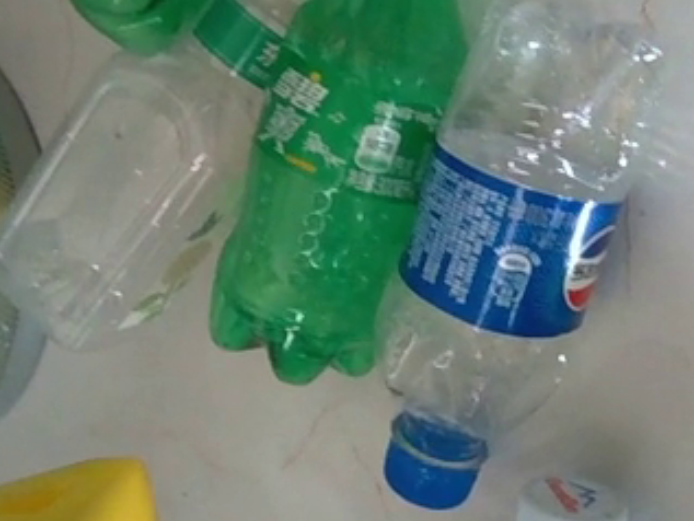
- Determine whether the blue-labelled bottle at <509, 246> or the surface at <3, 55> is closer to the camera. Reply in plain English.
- Of the blue-labelled bottle at <509, 246> and the surface at <3, 55>, the shallower in depth is the blue-labelled bottle at <509, 246>.
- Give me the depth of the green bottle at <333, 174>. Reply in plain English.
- The camera is separated from the green bottle at <333, 174> by 24.8 cm.
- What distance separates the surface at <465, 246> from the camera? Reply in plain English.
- The surface at <465, 246> sits 22.8 cm from the camera.
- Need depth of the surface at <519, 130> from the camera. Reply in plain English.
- From the lens, the surface at <519, 130> is about 21.4 cm away.
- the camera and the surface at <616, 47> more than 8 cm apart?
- yes
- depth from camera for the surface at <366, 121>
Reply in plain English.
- The range from the camera to the surface at <366, 121> is 24.2 cm.
